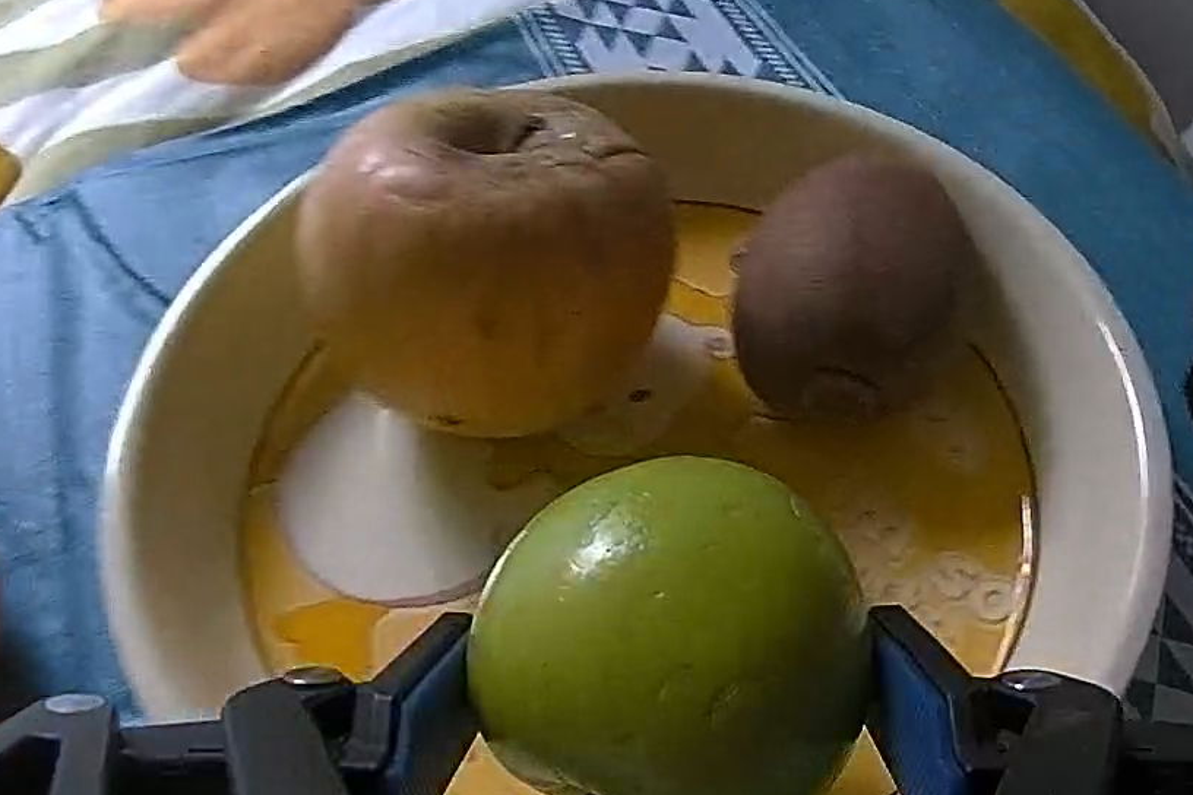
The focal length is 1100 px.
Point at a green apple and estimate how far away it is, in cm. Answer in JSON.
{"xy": [664, 651], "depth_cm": 11.6}
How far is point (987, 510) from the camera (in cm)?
21.0
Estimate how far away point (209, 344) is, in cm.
21.5
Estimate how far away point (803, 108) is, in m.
0.249
